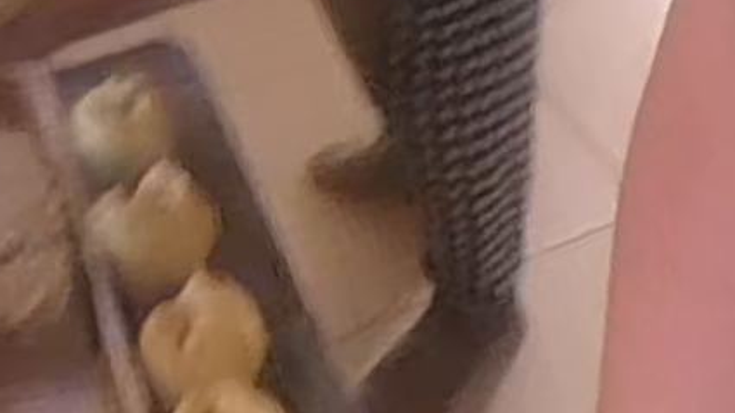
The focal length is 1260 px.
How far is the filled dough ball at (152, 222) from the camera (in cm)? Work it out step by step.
Opposite edges: (107, 266), (205, 193)
Actual size ≈ 8.2 cm
Size in the image = √((205 - 107)² + (266 - 193)²) = 122 px
Depth = focal length · actual size / size in the image = 1260 · 8.2 / 122 = 84.7 cm
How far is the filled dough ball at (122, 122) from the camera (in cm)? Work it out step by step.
Opposite edges: (77, 157), (164, 100)
Actual size ≈ 7.4 cm
Size in the image = √((164 - 77)² + (157 - 100)²) = 104 px
Depth = focal length · actual size / size in the image = 1260 · 7.4 / 104 = 89.7 cm
